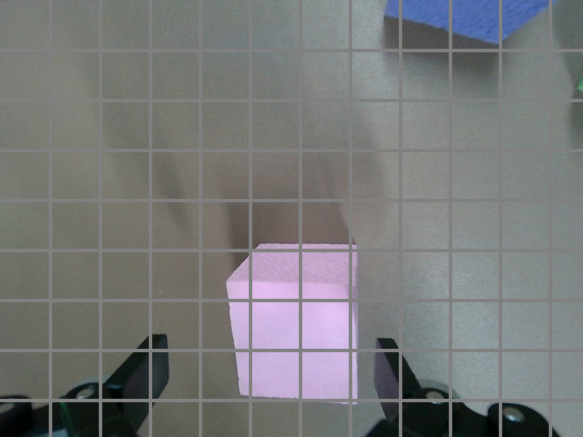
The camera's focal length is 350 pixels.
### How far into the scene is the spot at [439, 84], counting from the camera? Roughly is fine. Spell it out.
Eighteen centimetres

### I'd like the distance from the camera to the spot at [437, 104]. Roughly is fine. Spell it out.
Nineteen centimetres

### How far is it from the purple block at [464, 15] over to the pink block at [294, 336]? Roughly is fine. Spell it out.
Sixteen centimetres

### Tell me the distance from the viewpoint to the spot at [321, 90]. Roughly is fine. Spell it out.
Twenty centimetres

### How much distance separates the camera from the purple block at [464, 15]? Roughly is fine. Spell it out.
Sixteen centimetres

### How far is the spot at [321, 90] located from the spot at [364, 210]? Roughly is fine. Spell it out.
Seven centimetres

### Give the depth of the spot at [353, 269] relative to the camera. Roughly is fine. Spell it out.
Seventeen centimetres

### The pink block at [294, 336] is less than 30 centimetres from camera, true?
Yes

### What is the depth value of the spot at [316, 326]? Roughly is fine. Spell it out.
Sixteen centimetres

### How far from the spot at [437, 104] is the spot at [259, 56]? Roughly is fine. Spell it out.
Ten centimetres

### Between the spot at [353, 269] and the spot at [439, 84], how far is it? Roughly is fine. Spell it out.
Eleven centimetres

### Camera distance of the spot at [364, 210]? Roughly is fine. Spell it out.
Twenty-one centimetres

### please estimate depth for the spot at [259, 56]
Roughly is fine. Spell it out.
Twenty centimetres

